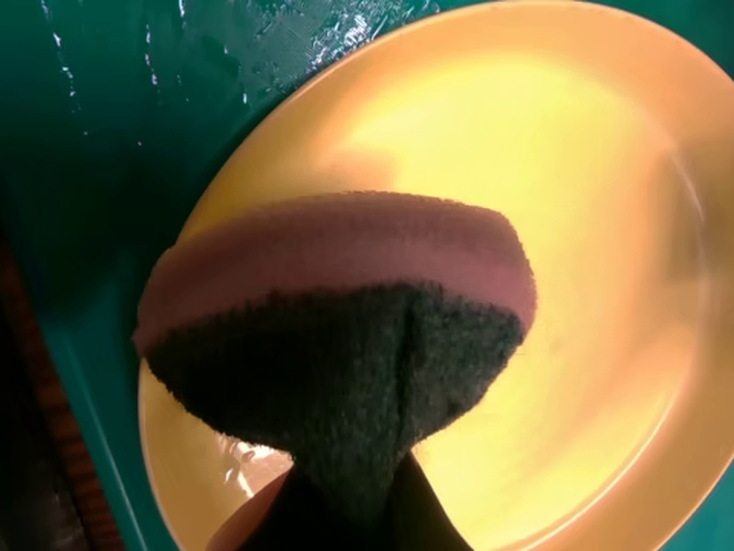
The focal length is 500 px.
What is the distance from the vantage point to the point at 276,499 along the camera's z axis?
0.212 feet

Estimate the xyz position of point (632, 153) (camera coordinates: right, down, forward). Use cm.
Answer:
(7.8, -3.6, 14.7)

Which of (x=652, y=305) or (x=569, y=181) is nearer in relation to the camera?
(x=569, y=181)

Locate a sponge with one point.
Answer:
[338, 306]

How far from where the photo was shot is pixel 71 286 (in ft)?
0.371

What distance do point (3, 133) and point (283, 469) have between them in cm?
10.5

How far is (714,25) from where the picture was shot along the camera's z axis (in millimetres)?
144

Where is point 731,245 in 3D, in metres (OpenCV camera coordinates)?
(0.119, -0.010, 0.163)

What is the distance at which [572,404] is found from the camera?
0.168 metres

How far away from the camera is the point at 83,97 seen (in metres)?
0.104

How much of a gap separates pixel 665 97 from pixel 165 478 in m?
0.169

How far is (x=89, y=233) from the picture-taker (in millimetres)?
112

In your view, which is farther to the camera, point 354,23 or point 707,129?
point 707,129

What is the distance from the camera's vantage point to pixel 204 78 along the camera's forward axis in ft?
0.362

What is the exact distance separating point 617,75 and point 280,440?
5.15 inches

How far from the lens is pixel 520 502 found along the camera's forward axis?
0.175 meters

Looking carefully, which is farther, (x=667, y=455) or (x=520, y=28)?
(x=667, y=455)
